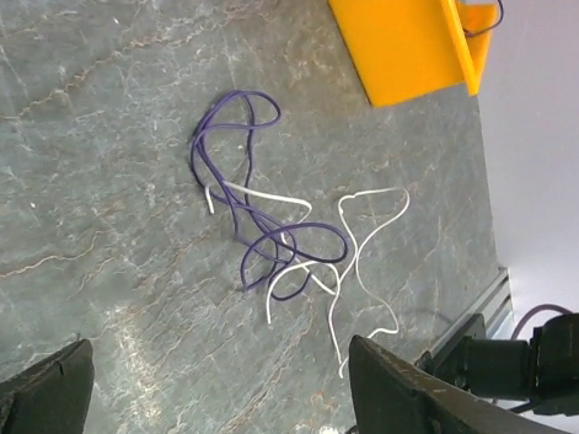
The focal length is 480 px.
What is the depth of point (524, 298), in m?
0.738
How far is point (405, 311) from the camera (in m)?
0.424
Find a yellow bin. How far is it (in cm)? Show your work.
Location: (411, 49)
Edges: (349, 50), (487, 50)
Size in pixels = 487 - 349 = 138 px
Actual size ≈ 10.8 cm
Distance = focal length · actual size / size in pixels = 480 · 10.8 / 138 = 37.6 cm
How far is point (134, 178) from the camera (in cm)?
20.5
